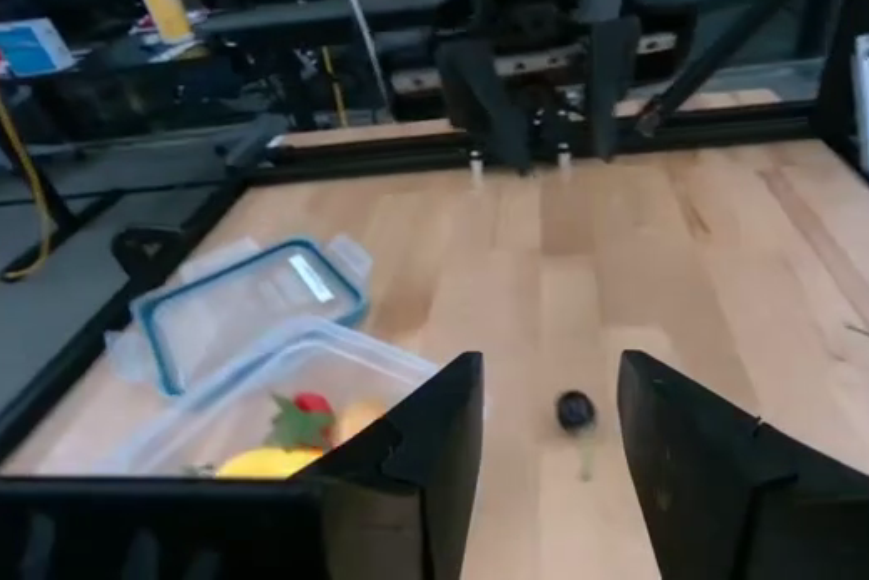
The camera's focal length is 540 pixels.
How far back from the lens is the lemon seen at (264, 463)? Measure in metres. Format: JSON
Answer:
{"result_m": 0.306}
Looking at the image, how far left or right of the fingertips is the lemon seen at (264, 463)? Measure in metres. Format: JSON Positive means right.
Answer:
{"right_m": -0.143}
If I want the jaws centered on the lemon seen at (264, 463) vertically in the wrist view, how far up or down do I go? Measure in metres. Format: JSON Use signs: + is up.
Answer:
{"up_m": -0.145}
